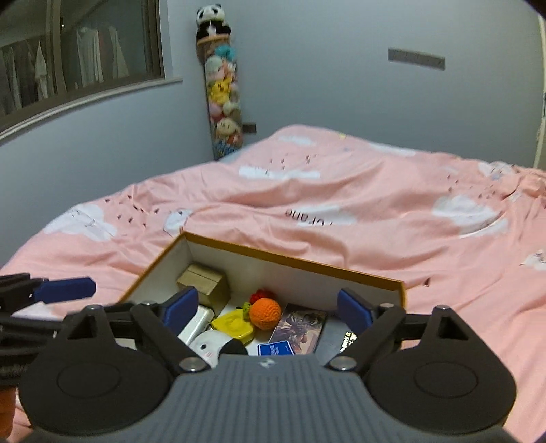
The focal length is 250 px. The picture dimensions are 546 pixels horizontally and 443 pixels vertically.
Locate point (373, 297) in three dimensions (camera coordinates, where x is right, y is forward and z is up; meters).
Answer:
(0.117, 0.263, -0.074)

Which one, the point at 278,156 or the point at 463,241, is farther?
the point at 278,156

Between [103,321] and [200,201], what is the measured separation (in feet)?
1.567

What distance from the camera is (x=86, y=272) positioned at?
1.051 feet

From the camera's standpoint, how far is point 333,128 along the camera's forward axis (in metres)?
1.679

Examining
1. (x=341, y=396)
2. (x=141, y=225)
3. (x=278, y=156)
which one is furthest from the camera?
(x=278, y=156)

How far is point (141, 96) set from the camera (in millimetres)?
1276

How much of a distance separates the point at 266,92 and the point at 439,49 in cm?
132.7

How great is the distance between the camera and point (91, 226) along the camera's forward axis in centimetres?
41.3

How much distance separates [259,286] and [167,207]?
300 millimetres

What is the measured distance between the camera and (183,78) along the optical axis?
1.531 metres

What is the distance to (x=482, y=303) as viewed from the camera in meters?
0.246

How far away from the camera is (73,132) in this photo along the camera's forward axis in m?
0.948

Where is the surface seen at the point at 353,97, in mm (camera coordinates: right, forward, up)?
(578, 1504, 906)

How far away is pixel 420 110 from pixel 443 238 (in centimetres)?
139.3

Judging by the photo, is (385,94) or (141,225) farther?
(385,94)

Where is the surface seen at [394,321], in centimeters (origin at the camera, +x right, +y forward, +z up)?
(4.6, 8.1, -3.3)

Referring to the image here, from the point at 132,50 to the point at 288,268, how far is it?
1805 millimetres

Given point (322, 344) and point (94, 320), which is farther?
point (322, 344)

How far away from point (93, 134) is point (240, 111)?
113.9 cm

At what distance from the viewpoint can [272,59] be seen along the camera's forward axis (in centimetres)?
157.6

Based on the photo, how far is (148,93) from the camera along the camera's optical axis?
1.316 meters

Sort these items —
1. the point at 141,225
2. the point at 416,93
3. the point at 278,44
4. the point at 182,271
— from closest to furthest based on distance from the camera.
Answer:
the point at 182,271 < the point at 141,225 < the point at 416,93 < the point at 278,44
